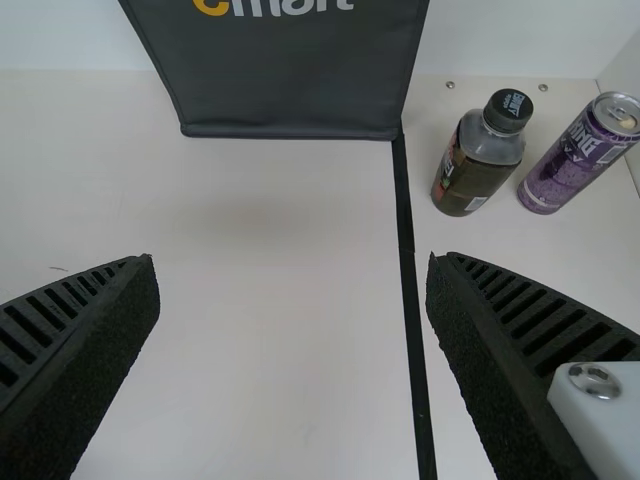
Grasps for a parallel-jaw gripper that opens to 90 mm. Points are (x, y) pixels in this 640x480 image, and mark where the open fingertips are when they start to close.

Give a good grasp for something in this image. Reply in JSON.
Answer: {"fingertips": [[456, 104], [539, 141]]}

